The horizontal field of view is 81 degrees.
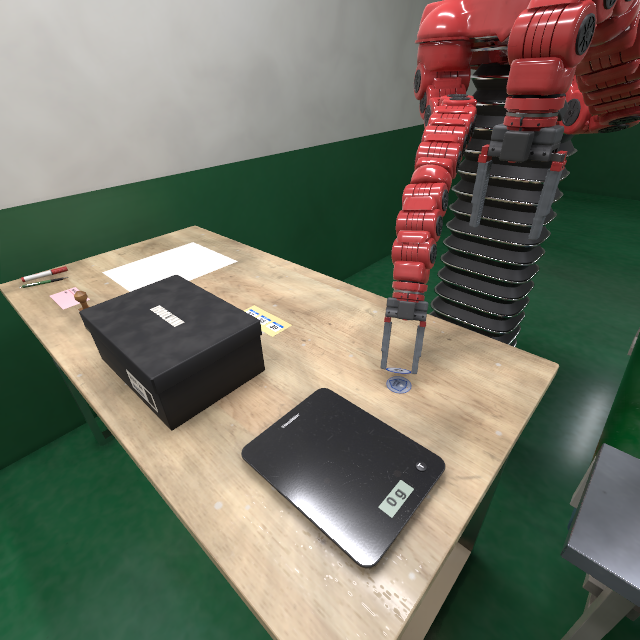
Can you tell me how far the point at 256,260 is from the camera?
1356 millimetres

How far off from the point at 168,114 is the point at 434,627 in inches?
81.29

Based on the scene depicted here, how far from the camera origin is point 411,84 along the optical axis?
271.3 centimetres

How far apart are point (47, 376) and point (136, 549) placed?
2.664 feet

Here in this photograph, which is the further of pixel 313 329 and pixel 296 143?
pixel 296 143

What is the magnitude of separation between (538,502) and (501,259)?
0.91 m

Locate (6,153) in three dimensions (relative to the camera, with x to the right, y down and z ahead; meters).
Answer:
(-1.044, -0.554, 1.250)

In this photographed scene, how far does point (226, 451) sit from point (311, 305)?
0.52m

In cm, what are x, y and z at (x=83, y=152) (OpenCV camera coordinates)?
(-88.6, -62.7, 140.6)

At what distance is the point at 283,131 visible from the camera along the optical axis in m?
2.04

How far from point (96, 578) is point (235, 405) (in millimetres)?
990

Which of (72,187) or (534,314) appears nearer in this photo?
(72,187)

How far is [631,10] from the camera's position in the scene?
1.572ft

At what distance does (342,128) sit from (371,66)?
427 millimetres

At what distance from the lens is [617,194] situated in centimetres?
454.3

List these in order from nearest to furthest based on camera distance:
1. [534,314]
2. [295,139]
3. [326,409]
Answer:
[326,409]
[295,139]
[534,314]

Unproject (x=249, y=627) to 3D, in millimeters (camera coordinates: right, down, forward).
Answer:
(-207, 904, 1104)

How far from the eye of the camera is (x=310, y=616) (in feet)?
1.51

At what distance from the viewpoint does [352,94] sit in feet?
7.60

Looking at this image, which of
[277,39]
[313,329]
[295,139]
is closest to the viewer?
[313,329]

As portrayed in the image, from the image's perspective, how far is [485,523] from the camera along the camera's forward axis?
133.6 centimetres

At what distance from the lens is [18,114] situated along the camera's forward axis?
123.8 cm
